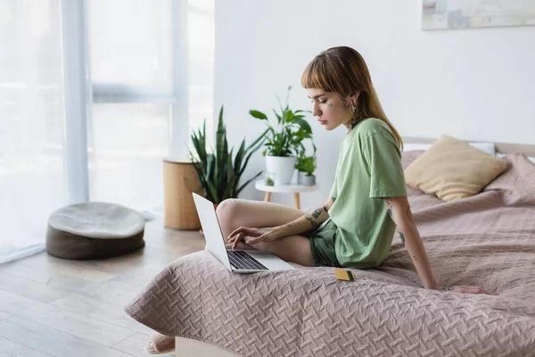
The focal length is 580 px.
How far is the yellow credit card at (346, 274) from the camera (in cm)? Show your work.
Edge pixels: (334, 273), (355, 276)
Physical size: about 5.6 cm
Size in pixels = sqrt((355 - 334)^2 + (276 - 273)^2) = 21 px
Depth = focal length * physical size / size in pixels = 580 * 5.6 / 21 = 154.7 cm
